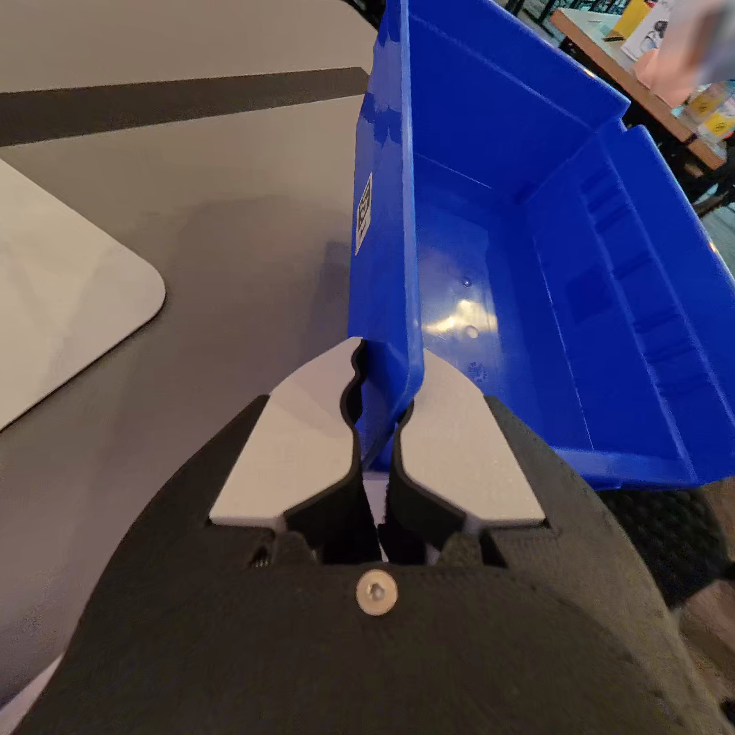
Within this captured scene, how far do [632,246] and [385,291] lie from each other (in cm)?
22.0

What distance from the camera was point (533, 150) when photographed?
28.2cm

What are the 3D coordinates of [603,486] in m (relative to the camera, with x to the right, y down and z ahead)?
(0.120, 0.060, 0.164)

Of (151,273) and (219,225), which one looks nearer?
(151,273)

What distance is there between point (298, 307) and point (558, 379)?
7.90 inches

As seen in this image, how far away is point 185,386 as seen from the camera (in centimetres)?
19.7

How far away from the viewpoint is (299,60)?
1.280 feet

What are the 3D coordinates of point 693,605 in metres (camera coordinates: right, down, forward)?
(1.227, 0.894, 1.211)

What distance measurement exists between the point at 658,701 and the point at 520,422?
5.2 cm

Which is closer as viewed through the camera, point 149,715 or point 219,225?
point 149,715

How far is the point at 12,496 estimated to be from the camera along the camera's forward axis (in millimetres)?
153

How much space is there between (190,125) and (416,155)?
19.5cm

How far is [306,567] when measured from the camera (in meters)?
0.05

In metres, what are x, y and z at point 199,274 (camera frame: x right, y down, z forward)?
(-0.115, -0.064, 0.231)

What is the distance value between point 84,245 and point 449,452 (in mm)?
252

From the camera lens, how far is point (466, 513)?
0.06 meters

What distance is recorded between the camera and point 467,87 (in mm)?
245

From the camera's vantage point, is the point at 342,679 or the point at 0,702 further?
the point at 0,702

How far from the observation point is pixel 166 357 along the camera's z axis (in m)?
0.20

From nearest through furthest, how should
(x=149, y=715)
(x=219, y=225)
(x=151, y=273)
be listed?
(x=149, y=715) → (x=151, y=273) → (x=219, y=225)

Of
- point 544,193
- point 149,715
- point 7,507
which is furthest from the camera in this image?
point 544,193

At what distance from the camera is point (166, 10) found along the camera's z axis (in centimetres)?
33.8

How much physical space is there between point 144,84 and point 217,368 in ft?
0.89
